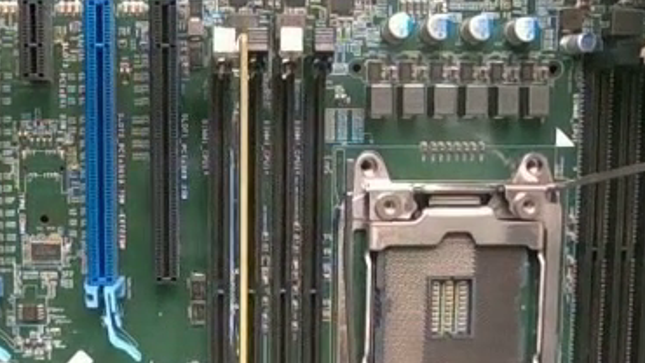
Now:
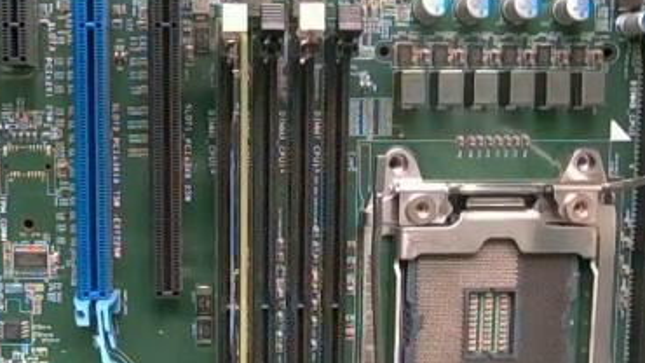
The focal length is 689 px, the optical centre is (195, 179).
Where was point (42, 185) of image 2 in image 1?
[56, 185]
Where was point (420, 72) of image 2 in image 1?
[388, 86]
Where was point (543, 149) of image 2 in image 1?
[496, 153]
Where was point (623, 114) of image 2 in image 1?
[566, 123]
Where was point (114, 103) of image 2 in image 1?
[119, 113]
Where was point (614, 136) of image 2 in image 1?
[559, 142]
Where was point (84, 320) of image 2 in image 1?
[93, 302]
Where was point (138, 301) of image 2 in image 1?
[140, 286]
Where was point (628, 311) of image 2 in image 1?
[572, 296]
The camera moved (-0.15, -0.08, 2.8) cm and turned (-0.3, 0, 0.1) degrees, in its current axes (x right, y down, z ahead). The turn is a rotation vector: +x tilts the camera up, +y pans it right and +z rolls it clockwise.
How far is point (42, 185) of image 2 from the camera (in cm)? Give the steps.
Match in image 1: (56, 185)
Lens distortion: small
With the camera's turn undone = (56, 185) rotated by (0.3, 0, -0.1) degrees = (56, 182)
Parallax in x = 56 - 42 = 14 px
Pixels from centre = 56 - 195 = -139 px
Depth = (focal length · move right - pixels from centre · move ahead) / parallax = (689 · (-0.15) - (-139) · 2.8) / 14 = (-103.35 - (-389.2)) / 14 = 285.85 / 14 = 20.4 cm
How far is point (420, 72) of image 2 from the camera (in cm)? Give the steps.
Match in image 1: (388, 86)
Lens distortion: small
With the camera's turn undone = (388, 86) rotated by (0.3, 0, -0.1) degrees = (388, 82)
Parallax in x = 388 - 420 = -32 px
Pixels from centre = 388 - 195 = 193 px
Depth = (focal length · move right - pixels from centre · move ahead) / parallax = (689 · (-0.15) - 193 · 2.8) / (-32) = (-103.35 - 540.4) / (-32) = -643.75 / (-32) = 20.1 cm
